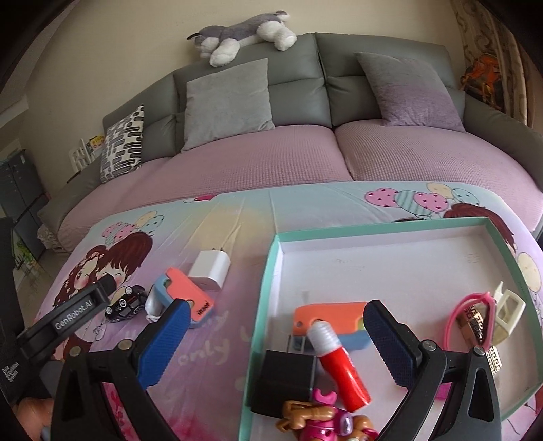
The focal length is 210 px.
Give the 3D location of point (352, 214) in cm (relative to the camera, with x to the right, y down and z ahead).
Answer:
(10.7, -3.5, 27.4)

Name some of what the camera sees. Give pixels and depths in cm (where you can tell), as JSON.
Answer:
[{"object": "orange-blue case", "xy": [334, 319], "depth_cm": 15.5}, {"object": "car", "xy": [126, 304], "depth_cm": 20.9}, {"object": "teal tray", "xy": [268, 288], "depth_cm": 19.5}, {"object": "red bottle", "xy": [339, 365], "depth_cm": 11.8}, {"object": "black adapter", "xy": [283, 382], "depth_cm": 11.9}, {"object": "white hair clip", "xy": [507, 310]}]

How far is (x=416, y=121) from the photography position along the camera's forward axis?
548mm

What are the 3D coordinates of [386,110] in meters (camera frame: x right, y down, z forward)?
(0.404, -0.470, 0.573)

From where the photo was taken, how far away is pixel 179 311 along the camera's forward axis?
94mm

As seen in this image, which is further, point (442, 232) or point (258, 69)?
point (258, 69)

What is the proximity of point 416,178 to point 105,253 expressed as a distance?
26.62 inches

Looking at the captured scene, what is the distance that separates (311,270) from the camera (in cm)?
22.2

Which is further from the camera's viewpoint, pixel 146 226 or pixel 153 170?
pixel 153 170

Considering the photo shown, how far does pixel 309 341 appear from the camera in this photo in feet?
0.47

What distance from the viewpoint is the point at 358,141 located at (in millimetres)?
536

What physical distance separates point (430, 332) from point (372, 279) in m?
0.08

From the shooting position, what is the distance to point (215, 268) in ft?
0.75

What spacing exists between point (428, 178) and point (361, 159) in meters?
0.18

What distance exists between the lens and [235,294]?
0.736ft

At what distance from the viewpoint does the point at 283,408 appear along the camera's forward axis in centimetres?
9.9

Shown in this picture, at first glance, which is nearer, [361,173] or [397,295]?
[397,295]

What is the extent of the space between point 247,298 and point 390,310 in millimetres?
146
